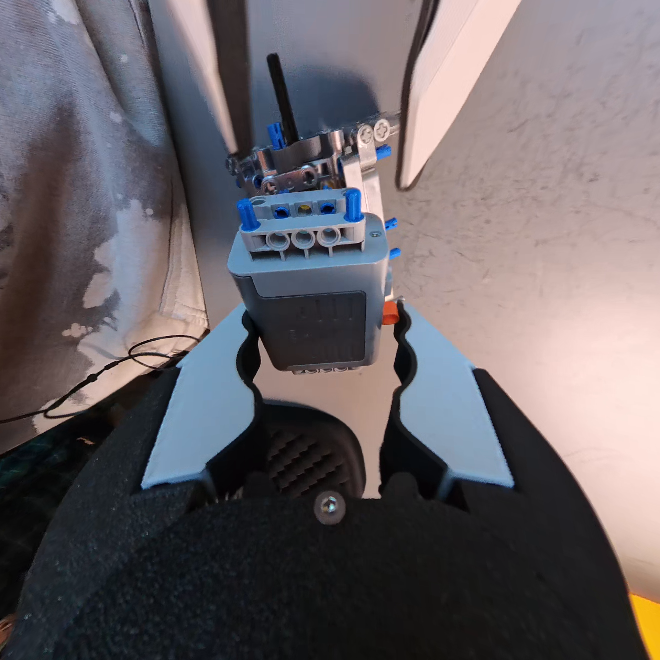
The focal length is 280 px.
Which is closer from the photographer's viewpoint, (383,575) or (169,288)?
(383,575)

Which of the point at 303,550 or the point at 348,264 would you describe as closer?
the point at 303,550

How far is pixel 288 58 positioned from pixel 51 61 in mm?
104

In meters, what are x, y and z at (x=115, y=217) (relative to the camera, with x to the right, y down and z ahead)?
(-0.122, -0.064, 0.158)

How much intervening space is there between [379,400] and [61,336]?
0.741ft

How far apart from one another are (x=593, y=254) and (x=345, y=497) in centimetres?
26.0

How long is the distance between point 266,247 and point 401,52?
0.12m

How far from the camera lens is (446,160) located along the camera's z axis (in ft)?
0.46

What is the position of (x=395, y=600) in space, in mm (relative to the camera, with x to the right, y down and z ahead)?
(10, 40, 41)

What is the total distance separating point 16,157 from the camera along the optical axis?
124mm

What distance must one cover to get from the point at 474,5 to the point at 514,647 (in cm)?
10.2

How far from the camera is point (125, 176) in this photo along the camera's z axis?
0.15 metres

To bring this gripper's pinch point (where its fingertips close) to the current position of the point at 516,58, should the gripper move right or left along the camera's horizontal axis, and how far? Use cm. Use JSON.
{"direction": "right", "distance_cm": 7.9}

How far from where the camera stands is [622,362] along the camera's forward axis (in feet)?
0.52

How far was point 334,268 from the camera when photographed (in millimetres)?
91

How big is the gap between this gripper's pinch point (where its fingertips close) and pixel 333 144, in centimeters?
7.3

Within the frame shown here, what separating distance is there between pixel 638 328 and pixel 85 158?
0.987 feet

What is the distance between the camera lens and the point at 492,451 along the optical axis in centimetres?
6.6

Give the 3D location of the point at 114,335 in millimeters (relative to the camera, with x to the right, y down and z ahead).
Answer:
(-156, 4, 200)

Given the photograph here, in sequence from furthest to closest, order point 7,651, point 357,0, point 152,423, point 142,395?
point 142,395, point 357,0, point 152,423, point 7,651

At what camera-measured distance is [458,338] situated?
181mm

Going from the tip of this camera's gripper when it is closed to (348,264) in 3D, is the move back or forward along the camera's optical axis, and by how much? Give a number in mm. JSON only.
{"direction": "back", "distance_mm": 63}

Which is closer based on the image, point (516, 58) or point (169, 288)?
point (516, 58)

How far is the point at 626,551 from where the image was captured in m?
0.22

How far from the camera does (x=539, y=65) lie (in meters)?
0.12

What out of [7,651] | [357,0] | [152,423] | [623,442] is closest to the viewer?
[7,651]

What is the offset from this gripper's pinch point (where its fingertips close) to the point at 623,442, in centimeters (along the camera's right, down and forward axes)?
(19.1, 8.7, 2.7)
